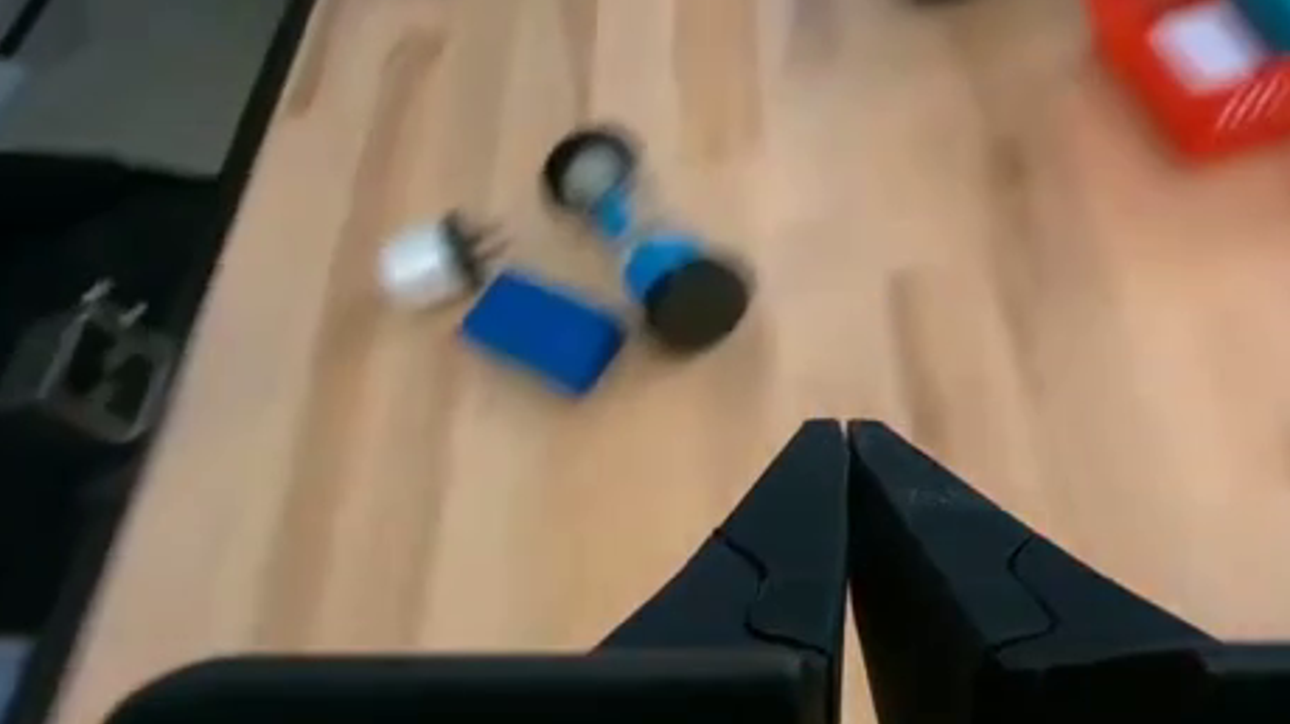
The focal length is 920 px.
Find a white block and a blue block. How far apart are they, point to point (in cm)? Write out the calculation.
White block: at (1204, 37), depth ≈ 38.0 cm
Blue block: at (531, 321), depth ≈ 36.9 cm
Gap in the image plane ≈ 30.2 cm
Depth gap = 38.0 − 36.9 = 1.1 cm
Distance = √(gap in the image plane² + depth gap²) = √(30.2² + 1.1²) = 30.2 cm
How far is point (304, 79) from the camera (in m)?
0.52
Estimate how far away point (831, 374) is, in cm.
34.8
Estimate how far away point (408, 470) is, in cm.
35.9
